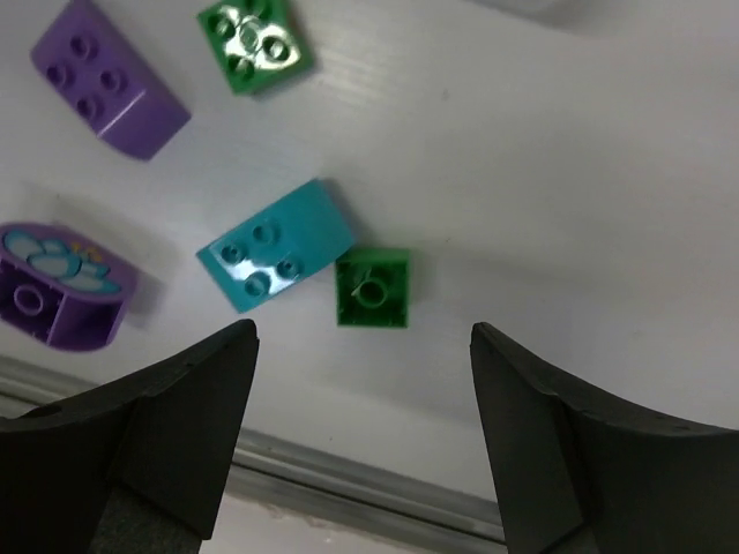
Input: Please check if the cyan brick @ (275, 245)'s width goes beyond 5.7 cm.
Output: No.
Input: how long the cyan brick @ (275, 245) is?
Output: 5.8 cm.
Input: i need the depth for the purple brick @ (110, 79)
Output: 17.9 cm.
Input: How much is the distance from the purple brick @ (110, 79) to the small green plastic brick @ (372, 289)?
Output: 13.6 cm.
